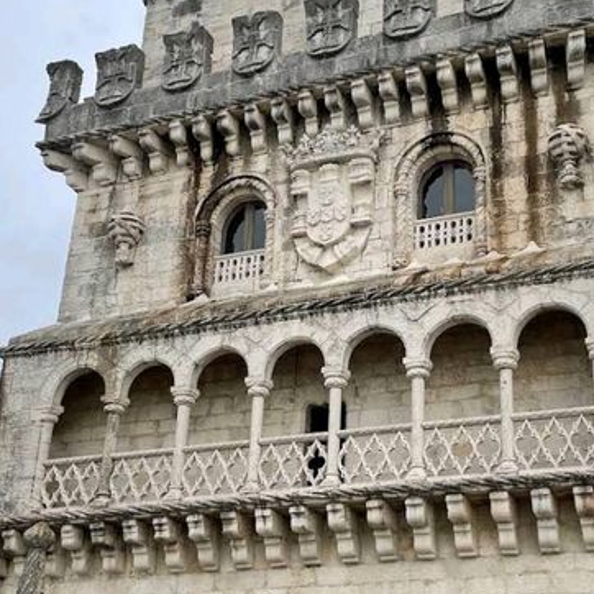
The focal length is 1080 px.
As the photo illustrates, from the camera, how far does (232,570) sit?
1747 centimetres

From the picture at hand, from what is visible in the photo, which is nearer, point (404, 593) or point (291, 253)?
point (404, 593)

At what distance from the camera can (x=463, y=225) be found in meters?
18.1

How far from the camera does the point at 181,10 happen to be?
77.8 feet

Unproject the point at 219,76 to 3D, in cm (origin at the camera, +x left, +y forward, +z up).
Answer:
(148, 2080, 422)

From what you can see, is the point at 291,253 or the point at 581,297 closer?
the point at 581,297

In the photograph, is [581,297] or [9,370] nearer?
[581,297]

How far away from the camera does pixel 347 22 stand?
65.0ft

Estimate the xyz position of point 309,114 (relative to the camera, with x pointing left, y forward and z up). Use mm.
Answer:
(-228, 19673, 3326)

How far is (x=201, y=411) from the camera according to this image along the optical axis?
1948 centimetres

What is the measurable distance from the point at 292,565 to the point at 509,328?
5.04 m

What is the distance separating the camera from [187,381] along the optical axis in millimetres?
18502

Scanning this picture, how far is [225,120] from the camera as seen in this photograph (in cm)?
2039

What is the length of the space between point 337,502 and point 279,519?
3.62ft

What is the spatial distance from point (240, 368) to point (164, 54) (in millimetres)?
7224

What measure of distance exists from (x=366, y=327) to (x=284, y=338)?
1.49 metres

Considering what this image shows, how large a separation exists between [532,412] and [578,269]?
2256 mm

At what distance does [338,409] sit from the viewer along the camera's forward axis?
17.1 m

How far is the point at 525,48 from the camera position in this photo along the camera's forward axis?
17.9 metres

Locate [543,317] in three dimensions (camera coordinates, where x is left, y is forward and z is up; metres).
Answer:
(-3.96, 17.11, -0.33)

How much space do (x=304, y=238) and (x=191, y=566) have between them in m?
5.87
